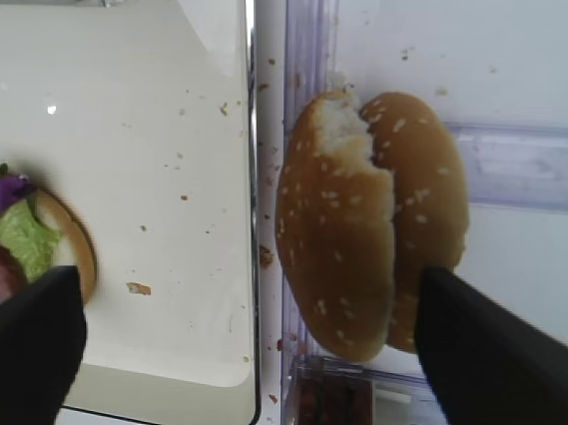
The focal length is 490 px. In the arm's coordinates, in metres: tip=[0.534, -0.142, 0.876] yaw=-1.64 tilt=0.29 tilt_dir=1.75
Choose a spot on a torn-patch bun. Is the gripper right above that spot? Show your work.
Torn-patch bun: pixel (333, 225)
Spot straight below the gripper: (280, 233)
Gap right in the image ≈ 0.017 m
Gap up in the image ≈ 0.015 m
Image right, in the arm's axes = (cos(yaw), sin(yaw)) = (cos(-1.64), sin(-1.64)) = (-0.069, -0.998)
Image up, in the arm's axes = (-sin(yaw), cos(yaw)) = (0.998, -0.069)
Move = gap right × image right + gap up × image up = 0.017 × (-0.069, -0.998) + 0.015 × (0.998, -0.069) = (0.014, -0.018) m
Target = tip + move = (0.534, -0.142) + (0.014, -0.018) = (0.548, -0.160) m
Distance to move = √(0.014² + (-0.018)²) = 0.023 m
Lined up (within 0.02 m)? 0.023 ≥ 0.02, so no
